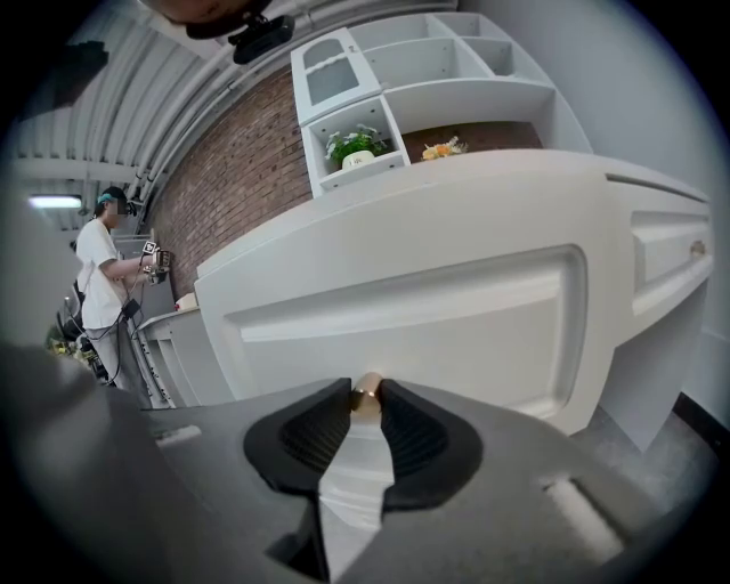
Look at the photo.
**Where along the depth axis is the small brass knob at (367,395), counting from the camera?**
approx. 0.101 m

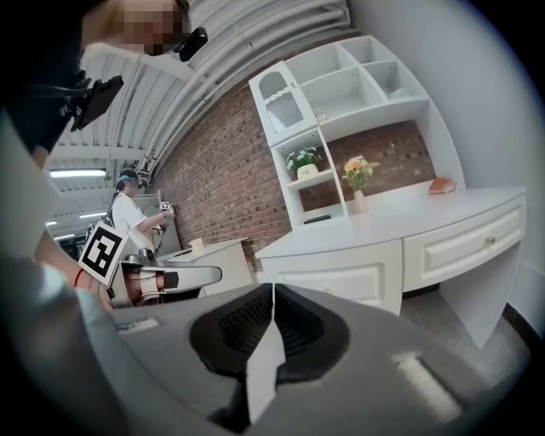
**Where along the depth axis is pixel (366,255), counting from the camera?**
approx. 0.249 m

